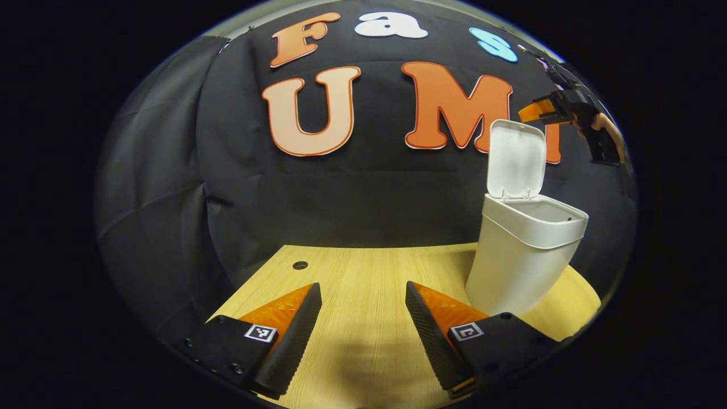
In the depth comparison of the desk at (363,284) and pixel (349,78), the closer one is pixel (349,78).
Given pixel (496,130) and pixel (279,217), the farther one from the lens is pixel (279,217).
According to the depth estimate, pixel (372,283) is 0.487 m from the camera.
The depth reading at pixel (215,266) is 0.465 m.
